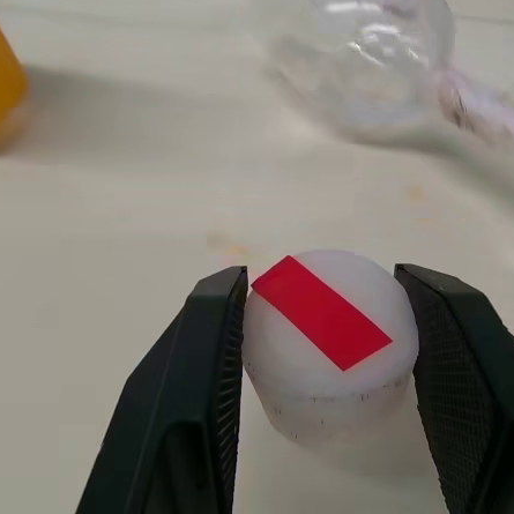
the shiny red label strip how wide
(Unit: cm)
1.0 centimeters
